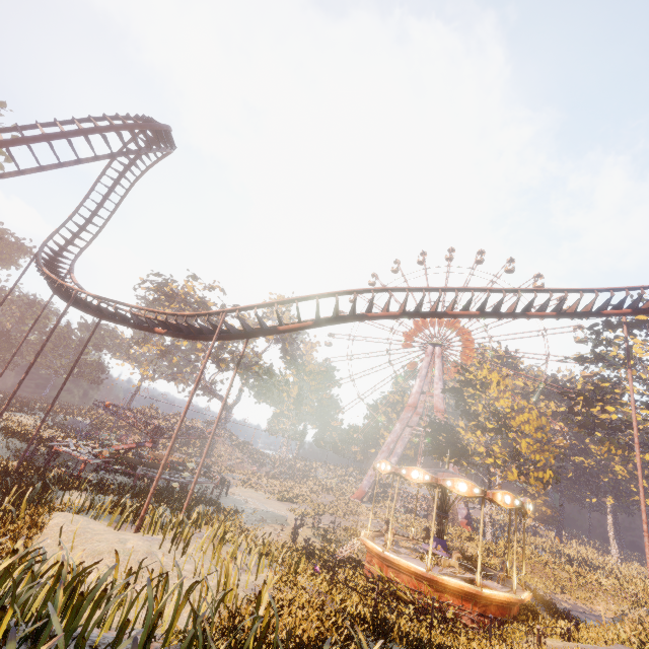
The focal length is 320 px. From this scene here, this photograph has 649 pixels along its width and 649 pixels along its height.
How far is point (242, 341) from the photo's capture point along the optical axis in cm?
6256

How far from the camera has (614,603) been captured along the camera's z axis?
2339 cm

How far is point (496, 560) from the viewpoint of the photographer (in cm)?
3050

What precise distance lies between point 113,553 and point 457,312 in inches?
667

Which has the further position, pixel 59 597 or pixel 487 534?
pixel 487 534

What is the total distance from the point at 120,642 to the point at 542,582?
35.6 metres

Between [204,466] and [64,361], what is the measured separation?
61.2 m

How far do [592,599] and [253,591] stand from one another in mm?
29990

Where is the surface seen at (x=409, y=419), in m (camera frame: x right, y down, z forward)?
(13.39, 14.99, 51.31)

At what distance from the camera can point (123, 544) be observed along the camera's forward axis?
9961 millimetres

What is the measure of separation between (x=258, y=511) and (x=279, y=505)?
4862mm

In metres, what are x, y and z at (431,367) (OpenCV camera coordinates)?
(19.31, 7.78, 58.56)

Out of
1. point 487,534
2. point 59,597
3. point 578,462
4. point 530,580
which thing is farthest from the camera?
point 578,462

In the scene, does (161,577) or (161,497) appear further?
(161,497)

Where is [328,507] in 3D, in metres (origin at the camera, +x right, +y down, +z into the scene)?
(0.33, 17.22, 30.53)

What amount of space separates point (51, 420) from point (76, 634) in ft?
148

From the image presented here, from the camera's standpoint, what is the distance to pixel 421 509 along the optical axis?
164 feet

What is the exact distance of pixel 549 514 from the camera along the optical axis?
5412 cm

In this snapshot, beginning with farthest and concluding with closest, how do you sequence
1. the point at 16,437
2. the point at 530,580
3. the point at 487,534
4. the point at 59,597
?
the point at 487,534, the point at 530,580, the point at 16,437, the point at 59,597

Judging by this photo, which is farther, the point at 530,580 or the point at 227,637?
the point at 530,580

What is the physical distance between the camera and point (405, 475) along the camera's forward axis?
15383 millimetres

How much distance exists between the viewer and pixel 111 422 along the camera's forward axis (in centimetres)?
5094

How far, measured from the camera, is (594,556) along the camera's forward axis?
48875 mm
